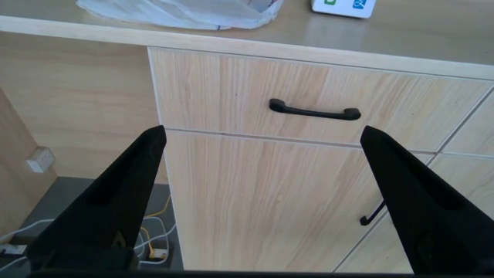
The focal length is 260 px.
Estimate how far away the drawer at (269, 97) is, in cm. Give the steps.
True size ≈ 43.3 cm
Opposite edges: (156, 87), (463, 116)
Size in pixels = √((463 − 156)² + (116 − 87)²) = 308 px
Distance = focal length × true size ÷ size in pixels = 260 × 43.3 ÷ 308 = 36.6 cm
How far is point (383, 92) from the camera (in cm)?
34.2
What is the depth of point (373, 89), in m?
0.340
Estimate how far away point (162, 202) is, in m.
1.183
